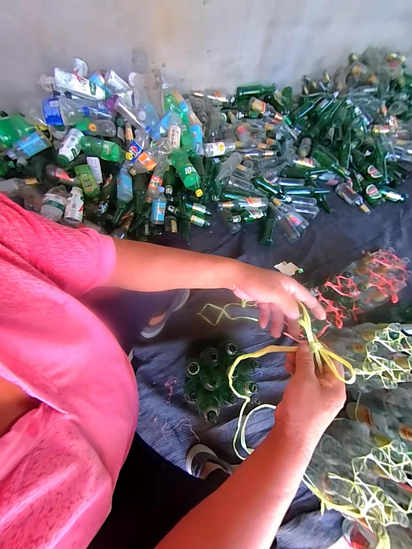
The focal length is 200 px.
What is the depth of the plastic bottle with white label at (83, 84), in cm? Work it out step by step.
Endpoints: (54, 78), (105, 95)
Actual size ≈ 23.1 cm
Apparent size = sqrt((105 - 54)^2 + (95 - 78)^2) = 54 px
Distance = focal length * actual size / apparent size = 200 * 23.1 / 54 = 85.6 cm
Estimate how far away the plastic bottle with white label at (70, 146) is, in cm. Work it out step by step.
Endpoints: (79, 130), (62, 165)
Actual size ≈ 16.9 cm
Apparent size = sqrt((79 - 62)^2 + (165 - 130)^2) = 39 px
Distance = focal length * actual size / apparent size = 200 * 16.9 / 39 = 86.7 cm
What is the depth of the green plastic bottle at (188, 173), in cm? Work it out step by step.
Endpoints: (174, 150), (200, 196)
Actual size ≈ 25.3 cm
Apparent size = sqrt((200 - 174)^2 + (196 - 150)^2) = 53 px
Distance = focal length * actual size / apparent size = 200 * 25.3 / 53 = 95.5 cm
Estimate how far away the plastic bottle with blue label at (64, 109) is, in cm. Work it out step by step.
Endpoints: (20, 111), (83, 111)
Actual size ≈ 26.3 cm
Apparent size = 83 - 20 = 63 px
Distance = focal length * actual size / apparent size = 200 * 26.3 / 63 = 83.5 cm
